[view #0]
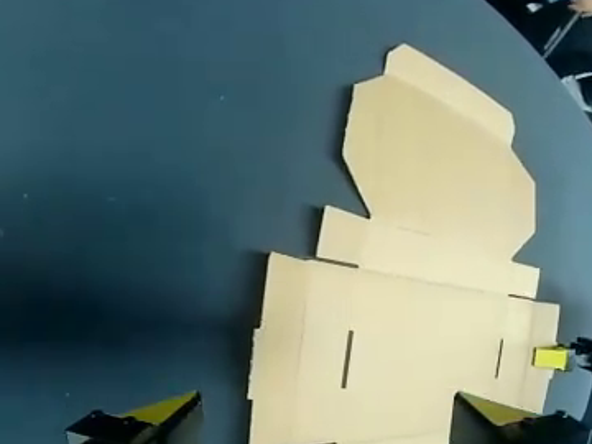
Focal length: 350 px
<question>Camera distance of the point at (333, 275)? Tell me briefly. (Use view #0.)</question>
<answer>The camera is 24.7cm from the point at (333, 275).</answer>
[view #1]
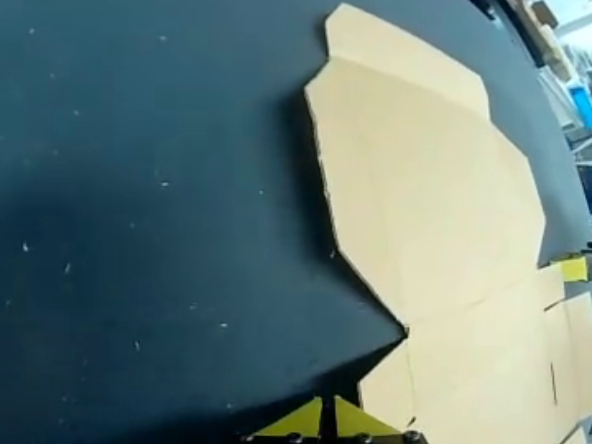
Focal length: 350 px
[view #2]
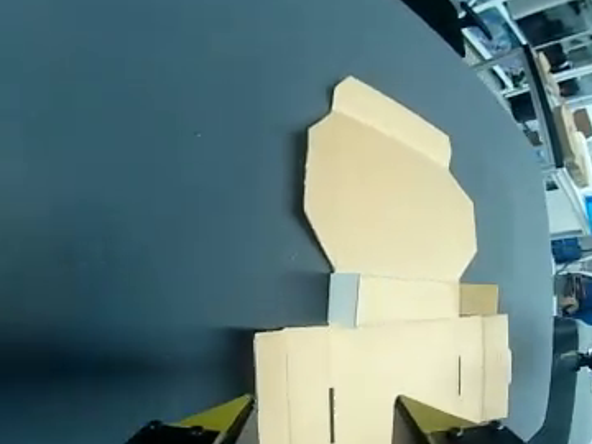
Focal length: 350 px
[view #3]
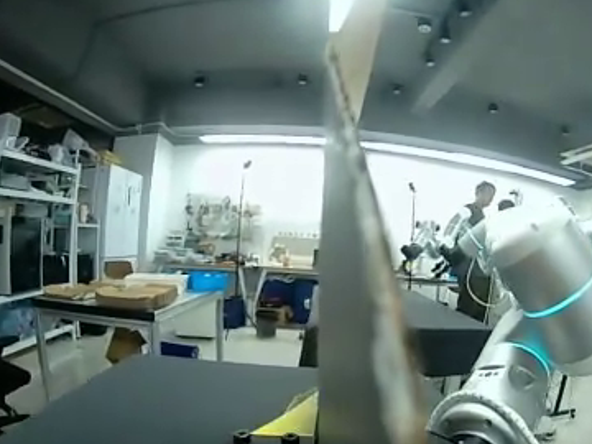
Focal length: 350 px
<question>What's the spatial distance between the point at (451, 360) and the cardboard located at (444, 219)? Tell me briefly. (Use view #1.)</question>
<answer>approx 7.6cm</answer>
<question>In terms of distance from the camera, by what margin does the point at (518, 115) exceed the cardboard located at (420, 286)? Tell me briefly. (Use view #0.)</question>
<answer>Approximately 11.4cm.</answer>
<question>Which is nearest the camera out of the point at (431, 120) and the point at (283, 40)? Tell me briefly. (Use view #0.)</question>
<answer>The point at (283, 40) is closer.</answer>
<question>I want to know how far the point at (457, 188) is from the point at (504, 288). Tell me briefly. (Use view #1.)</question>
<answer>Roughly 7.6cm.</answer>
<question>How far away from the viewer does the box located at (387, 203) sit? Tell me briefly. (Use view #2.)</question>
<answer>Somewhere near 31.1cm.</answer>
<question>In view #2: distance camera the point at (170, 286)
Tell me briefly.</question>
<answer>18.7cm, roughly.</answer>
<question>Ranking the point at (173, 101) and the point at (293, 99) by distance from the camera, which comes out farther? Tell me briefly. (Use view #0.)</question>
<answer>I'd go with the point at (293, 99).</answer>
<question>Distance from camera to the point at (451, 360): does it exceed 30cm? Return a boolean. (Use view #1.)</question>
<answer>False</answer>
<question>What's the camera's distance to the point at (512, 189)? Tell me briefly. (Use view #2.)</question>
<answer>Roughly 53.7cm.</answer>
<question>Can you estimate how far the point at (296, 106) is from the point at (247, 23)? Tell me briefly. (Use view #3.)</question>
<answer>Just about 155.8cm.</answer>
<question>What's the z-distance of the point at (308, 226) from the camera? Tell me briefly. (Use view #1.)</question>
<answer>Roughly 12.7cm from the viewpoint.</answer>
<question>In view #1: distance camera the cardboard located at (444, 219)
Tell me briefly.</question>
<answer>Depth: 17.8cm.</answer>
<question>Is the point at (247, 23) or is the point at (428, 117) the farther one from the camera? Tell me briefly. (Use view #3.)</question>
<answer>My answer is the point at (428, 117).</answer>
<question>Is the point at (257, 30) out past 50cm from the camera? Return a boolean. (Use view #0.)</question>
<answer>False</answer>
